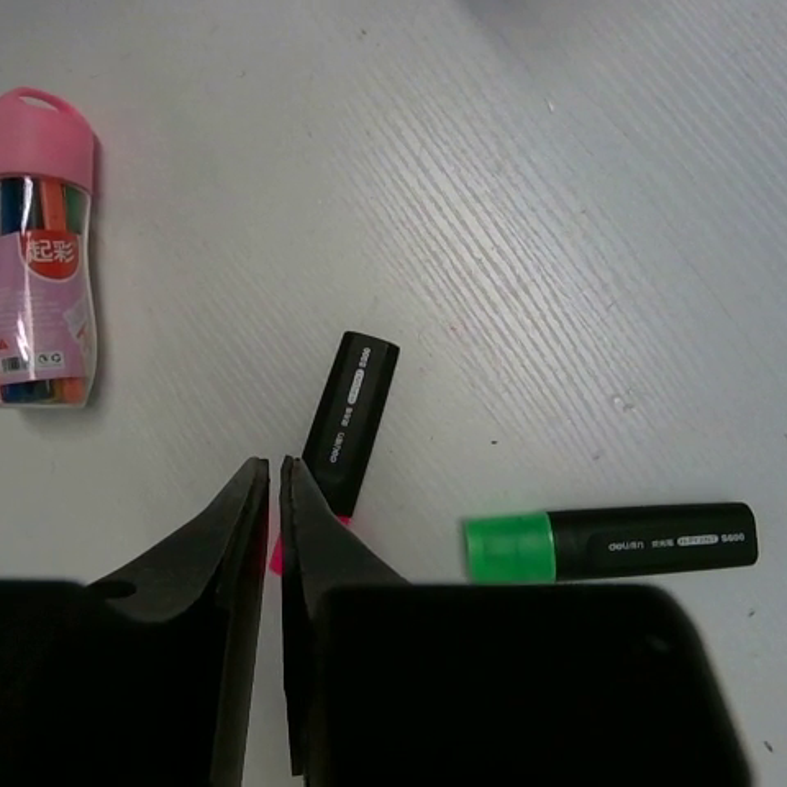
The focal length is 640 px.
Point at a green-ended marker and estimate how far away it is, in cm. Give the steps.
Pixel: (653, 540)
Edges: (468, 550), (757, 535)
Apparent size = sqrt((757 - 468)^2 + (550 - 535)^2) = 289 px
Physical size ≈ 10.4 cm
Depth = focal length * physical size / apparent size = 640 * 10.4 / 289 = 23.0 cm
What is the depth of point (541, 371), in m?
0.257
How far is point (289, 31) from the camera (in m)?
0.273
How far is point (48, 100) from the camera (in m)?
0.268
